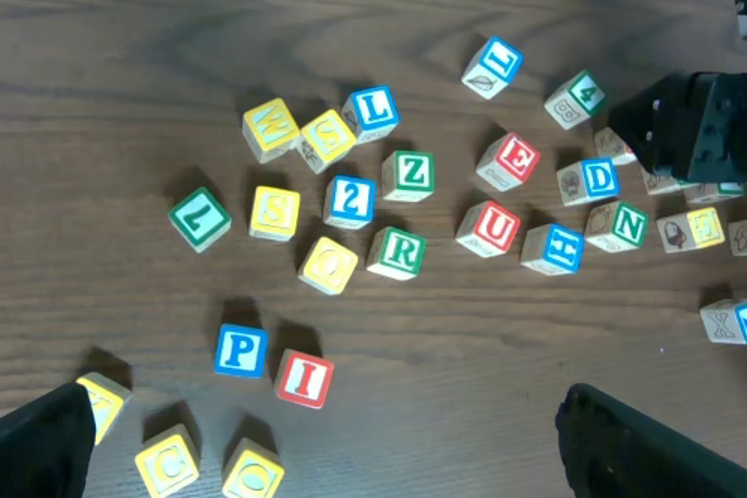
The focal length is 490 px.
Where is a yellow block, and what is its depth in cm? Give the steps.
Location: (165, 462)
Edges: (142, 476), (193, 451)
Apparent size = sqrt((193 - 142)**2 + (476 - 451)**2) = 57 px
Physical size ~ 3.2 cm
Depth = focal length * physical size / apparent size = 490 * 3.2 / 57 = 27.5 cm
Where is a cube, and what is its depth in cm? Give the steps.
Location: (491, 69)
Edges: (475, 56), (512, 81)
Apparent size = sqrt((512 - 475)**2 + (81 - 56)**2) = 45 px
Physical size ~ 3.5 cm
Depth = focal length * physical size / apparent size = 490 * 3.5 / 45 = 38.1 cm
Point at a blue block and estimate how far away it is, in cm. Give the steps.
Location: (243, 340)
Edges: (237, 375), (245, 328)
Apparent size = sqrt((245 - 237)**2 + (375 - 328)**2) = 48 px
Physical size ~ 3.0 cm
Depth = focal length * physical size / apparent size = 490 * 3.0 / 48 = 30.6 cm
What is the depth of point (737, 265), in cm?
43.3
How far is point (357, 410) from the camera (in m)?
0.35
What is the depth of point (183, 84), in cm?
36.0
